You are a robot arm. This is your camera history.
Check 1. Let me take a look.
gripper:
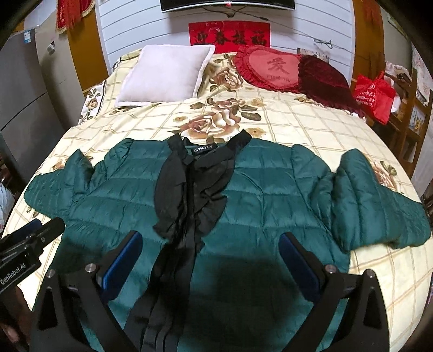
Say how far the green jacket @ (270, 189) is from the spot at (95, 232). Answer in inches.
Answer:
10.6
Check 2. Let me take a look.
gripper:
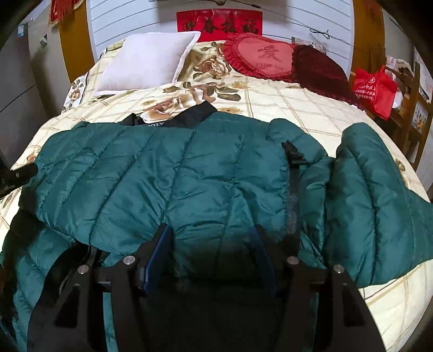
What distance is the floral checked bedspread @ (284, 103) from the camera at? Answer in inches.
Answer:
13.4
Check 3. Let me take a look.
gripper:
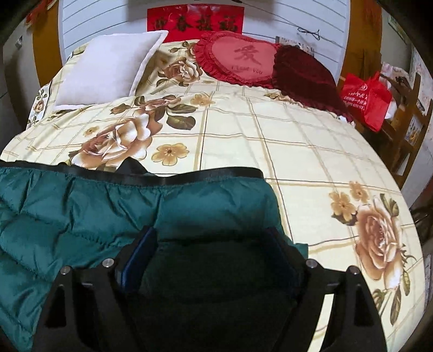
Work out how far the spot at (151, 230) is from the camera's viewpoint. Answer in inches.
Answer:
4.1
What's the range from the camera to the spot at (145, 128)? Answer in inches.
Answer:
11.0
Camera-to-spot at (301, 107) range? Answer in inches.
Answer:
15.9
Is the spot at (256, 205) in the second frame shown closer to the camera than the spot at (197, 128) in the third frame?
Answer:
Yes.
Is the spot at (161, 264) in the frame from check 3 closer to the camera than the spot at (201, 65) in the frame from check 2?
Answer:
Yes.
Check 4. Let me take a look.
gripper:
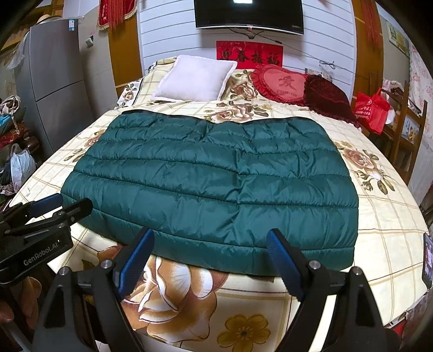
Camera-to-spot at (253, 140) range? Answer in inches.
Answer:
9.4
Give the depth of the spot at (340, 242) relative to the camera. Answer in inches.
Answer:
5.0
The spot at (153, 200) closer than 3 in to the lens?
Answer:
No.
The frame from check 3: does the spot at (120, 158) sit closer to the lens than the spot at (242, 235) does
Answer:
No.
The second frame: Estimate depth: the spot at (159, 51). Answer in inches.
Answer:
19.3
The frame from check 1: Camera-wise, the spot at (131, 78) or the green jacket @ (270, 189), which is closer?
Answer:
green jacket @ (270, 189)
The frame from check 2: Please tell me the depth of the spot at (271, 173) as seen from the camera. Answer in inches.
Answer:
4.6
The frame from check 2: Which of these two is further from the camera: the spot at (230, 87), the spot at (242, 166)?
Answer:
spot at (230, 87)
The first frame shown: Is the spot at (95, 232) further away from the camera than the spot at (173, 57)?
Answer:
No.
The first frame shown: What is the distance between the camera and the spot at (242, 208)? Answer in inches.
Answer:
8.6
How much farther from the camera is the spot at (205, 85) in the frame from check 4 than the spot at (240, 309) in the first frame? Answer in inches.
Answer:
25.3
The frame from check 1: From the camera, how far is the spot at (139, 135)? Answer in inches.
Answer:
17.0
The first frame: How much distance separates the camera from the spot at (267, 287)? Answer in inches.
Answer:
5.6
